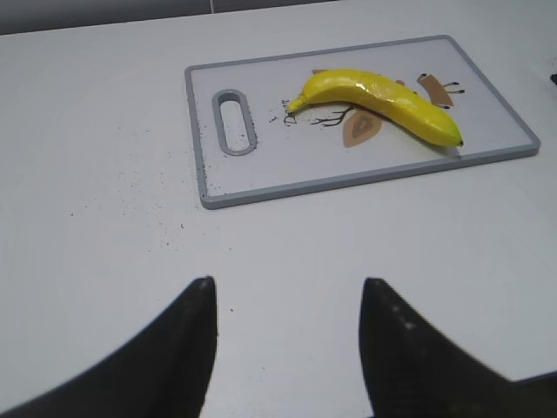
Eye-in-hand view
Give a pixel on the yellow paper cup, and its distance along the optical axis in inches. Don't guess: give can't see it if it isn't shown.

can't see it

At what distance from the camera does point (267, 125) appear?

Approximately 19.3 inches

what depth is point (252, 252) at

Approximately 15.4 inches

